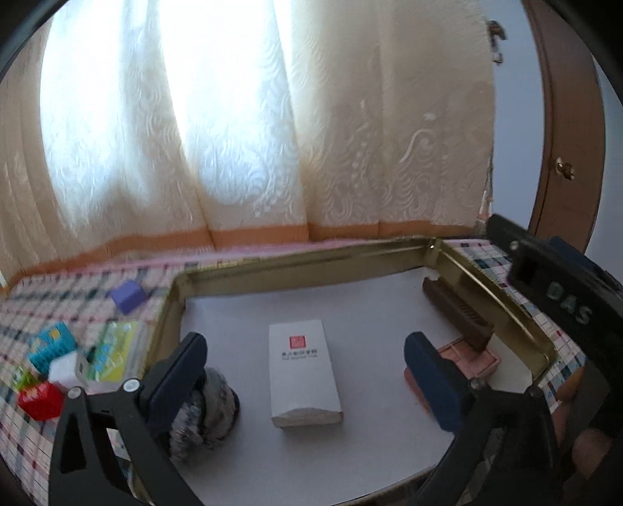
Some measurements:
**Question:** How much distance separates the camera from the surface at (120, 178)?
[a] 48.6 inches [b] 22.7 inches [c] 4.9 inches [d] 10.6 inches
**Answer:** d

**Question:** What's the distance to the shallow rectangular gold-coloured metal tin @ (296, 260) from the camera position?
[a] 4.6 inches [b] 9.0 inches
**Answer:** b

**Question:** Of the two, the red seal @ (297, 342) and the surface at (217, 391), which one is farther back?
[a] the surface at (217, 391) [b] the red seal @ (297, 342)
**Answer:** b

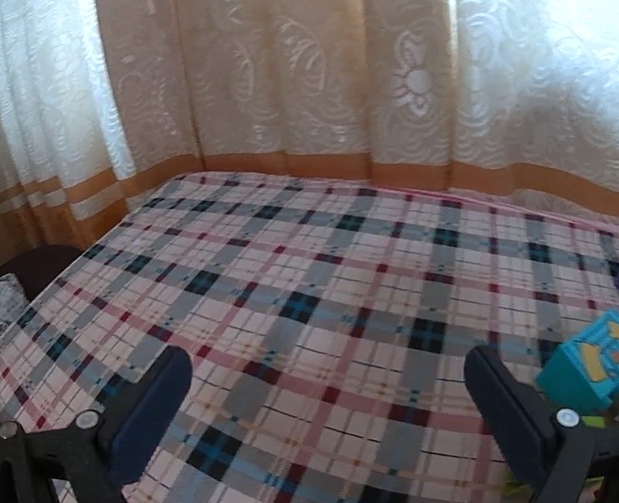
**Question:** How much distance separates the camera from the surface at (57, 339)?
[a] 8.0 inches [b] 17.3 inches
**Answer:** a

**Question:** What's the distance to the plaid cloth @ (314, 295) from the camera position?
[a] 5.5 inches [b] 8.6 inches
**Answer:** b

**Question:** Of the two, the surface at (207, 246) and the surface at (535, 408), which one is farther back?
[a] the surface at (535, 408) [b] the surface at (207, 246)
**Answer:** b

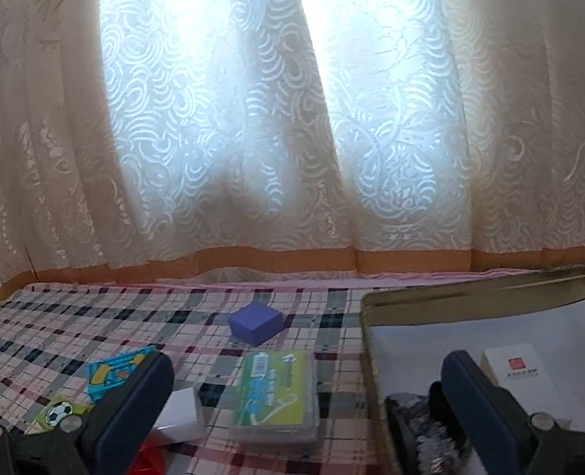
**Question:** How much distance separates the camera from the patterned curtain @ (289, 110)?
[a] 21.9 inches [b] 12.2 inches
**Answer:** b

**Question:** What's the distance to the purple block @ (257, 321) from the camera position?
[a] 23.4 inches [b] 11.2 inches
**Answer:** b

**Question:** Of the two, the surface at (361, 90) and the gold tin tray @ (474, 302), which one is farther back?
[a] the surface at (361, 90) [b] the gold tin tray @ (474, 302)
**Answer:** a

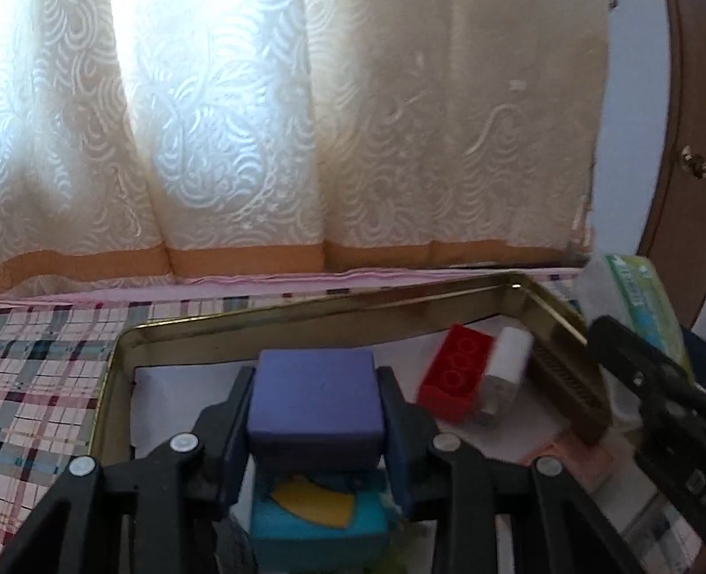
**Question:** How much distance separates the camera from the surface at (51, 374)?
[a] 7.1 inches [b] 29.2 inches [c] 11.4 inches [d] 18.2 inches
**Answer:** a

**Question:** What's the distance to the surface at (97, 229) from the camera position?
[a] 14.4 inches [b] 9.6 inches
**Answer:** b

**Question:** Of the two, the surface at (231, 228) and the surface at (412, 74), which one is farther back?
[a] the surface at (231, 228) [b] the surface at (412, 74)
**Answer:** a

